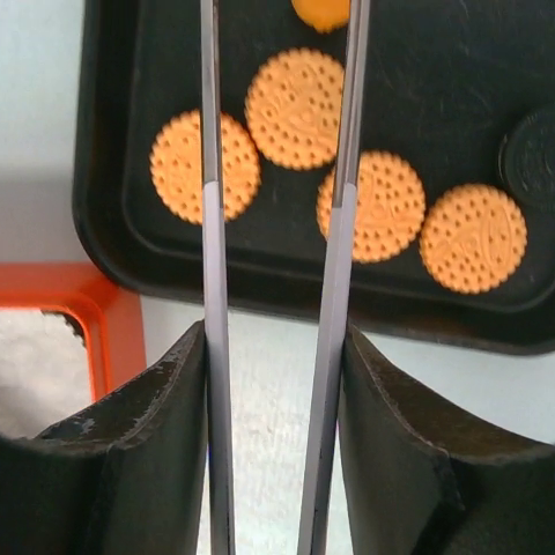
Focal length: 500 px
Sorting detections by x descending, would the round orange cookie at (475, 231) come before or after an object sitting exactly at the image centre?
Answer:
Before.
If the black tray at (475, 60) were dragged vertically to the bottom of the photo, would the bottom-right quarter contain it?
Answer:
Yes.
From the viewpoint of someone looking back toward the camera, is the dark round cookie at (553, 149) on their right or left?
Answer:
Left.
